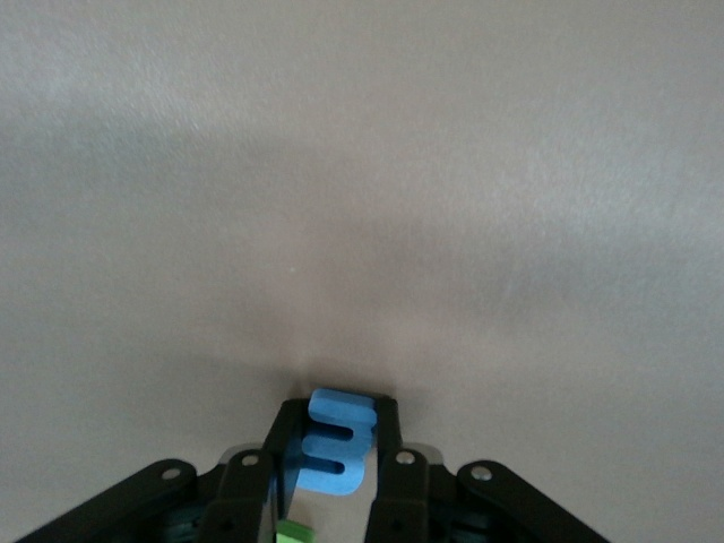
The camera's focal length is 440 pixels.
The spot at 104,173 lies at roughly 13.9 cm from the camera.
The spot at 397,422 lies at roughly 14.4 cm from the camera.
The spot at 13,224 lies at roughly 14.2 cm from the camera.
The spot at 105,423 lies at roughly 15.6 cm from the camera.
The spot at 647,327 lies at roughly 15.2 cm from the camera.
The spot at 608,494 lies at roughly 16.5 cm from the camera.
